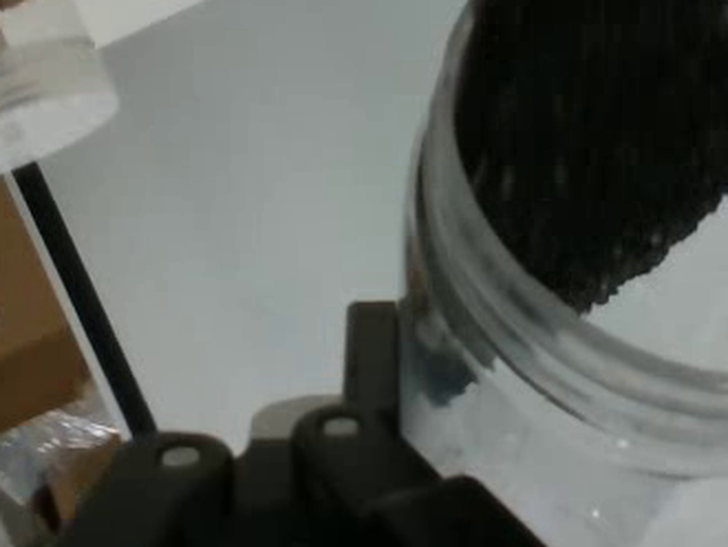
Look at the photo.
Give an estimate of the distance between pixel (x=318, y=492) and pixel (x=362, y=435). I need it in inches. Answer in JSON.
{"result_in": 0.3}
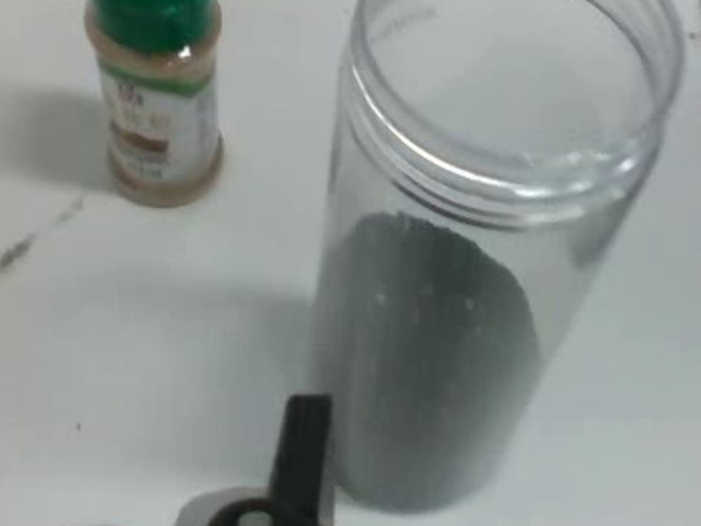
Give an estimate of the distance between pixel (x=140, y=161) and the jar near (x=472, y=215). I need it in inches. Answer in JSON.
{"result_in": 7.4}
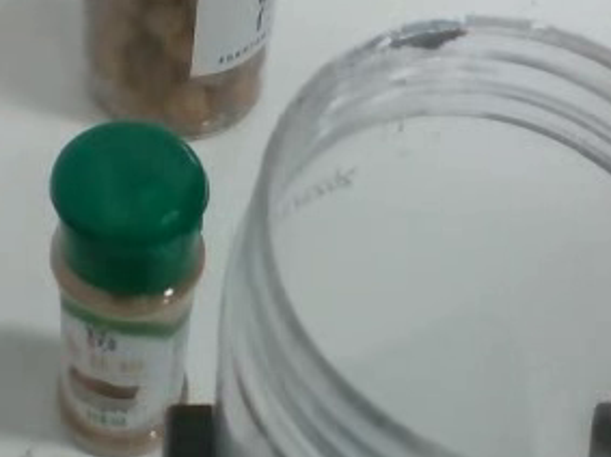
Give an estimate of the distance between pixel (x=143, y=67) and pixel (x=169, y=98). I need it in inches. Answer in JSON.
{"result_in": 0.5}
